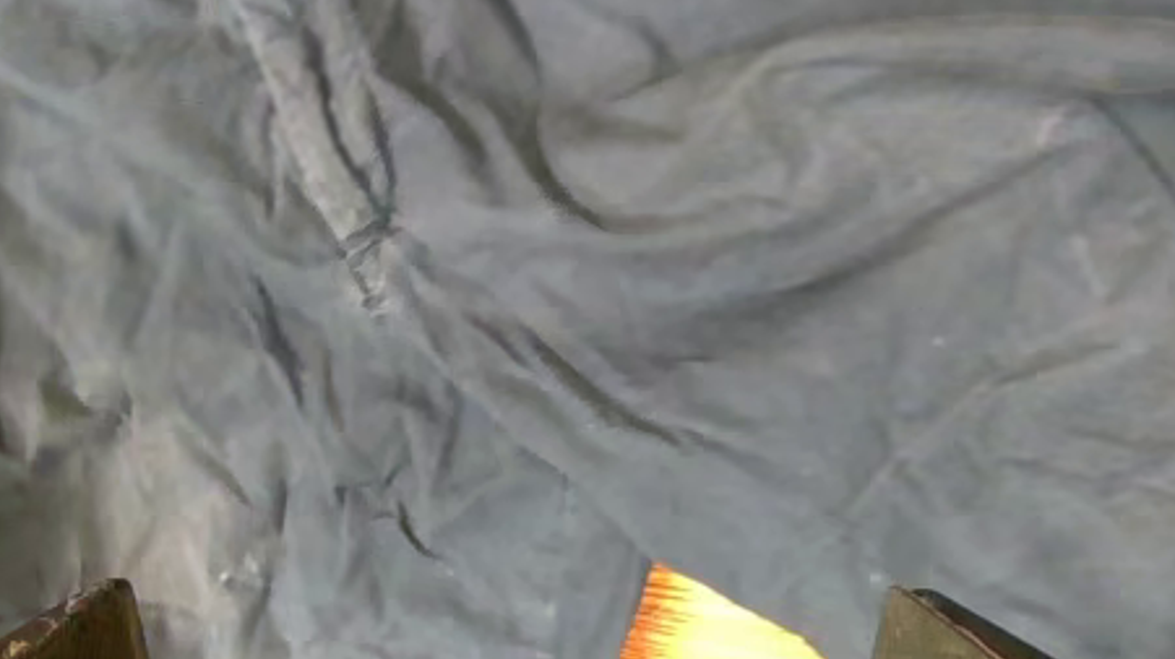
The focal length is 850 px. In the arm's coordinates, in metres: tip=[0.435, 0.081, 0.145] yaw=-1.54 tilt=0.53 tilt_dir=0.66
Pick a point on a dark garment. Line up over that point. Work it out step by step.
Dark garment: pixel (522, 222)
Spot straight below the gripper: (707, 436)
Error right in the picture ≈ -0.057 m
Error up in the picture ≈ 0.062 m
Picture right, in the arm's axes = (cos(yaw), sin(yaw)) = (cos(-1.54), sin(-1.54)) = (0.031, -1.000)
Picture up, in the arm's axes = (-sin(yaw), cos(yaw)) = (1.000, 0.031)
Move = error right × picture right + error up × picture up = -0.057 × (0.031, -1.000) + 0.062 × (1.000, 0.031) = (0.060, 0.059) m
Target = tip + move = (0.435, 0.081) + (0.060, 0.059) = (0.495, 0.140) m
Length of the move = √(0.060² + 0.059²) = 0.084 m
Lined up to begin with (within 0.02 m)? 0.084 ≥ 0.02, so no
